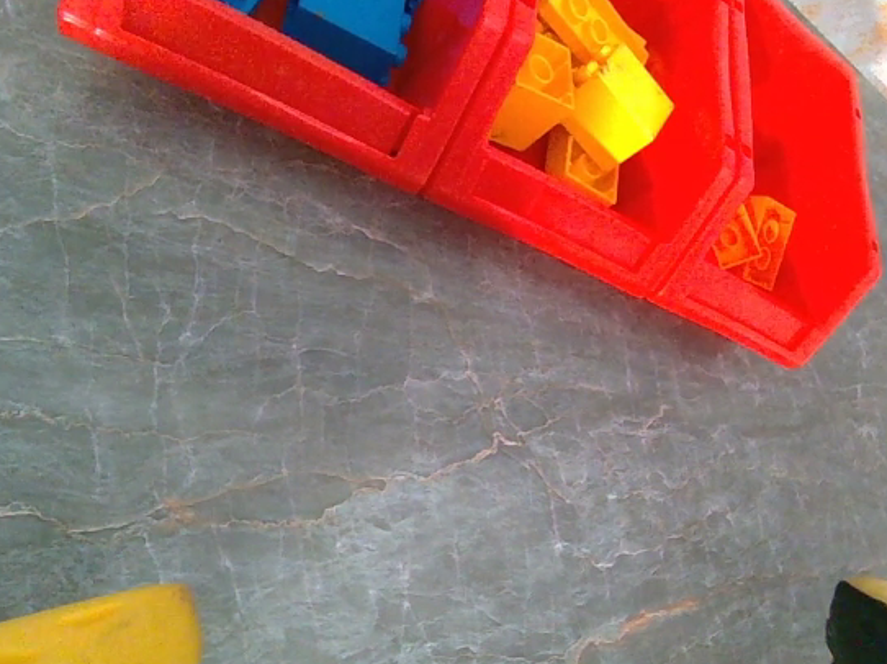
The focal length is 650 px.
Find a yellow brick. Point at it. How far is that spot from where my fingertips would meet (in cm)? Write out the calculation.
Where the fingertips would meet: pixel (509, 614), depth ≈ 9.4 cm
Yellow brick: pixel (624, 108), depth ≈ 27.9 cm
Ahead = object depth - fingertip depth = 27.9 - 9.4 = 18.5 cm
Right of the fingertips ≈ 5.2 cm
Down from the fingertips ≈ -15.1 cm
Distance = sqrt(ahead^2 + right^2 + down^2) = sqrt(18.5^2 + 5.2^2 + (-15.1)^2) = 24.4 cm
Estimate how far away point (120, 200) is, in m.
0.208
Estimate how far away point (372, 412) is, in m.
0.241
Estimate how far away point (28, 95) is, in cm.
20.0
